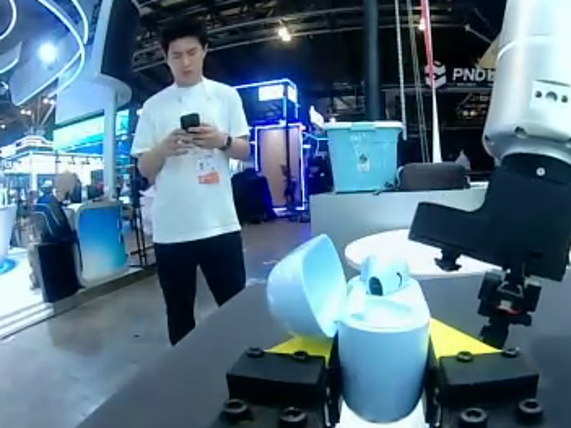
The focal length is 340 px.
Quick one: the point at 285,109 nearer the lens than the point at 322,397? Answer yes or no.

no

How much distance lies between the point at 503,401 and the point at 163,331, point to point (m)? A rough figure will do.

2.3

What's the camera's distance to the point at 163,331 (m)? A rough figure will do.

2.1

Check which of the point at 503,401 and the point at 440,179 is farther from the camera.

point at 440,179

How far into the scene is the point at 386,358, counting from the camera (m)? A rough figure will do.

0.1

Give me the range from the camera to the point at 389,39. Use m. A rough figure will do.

4.9

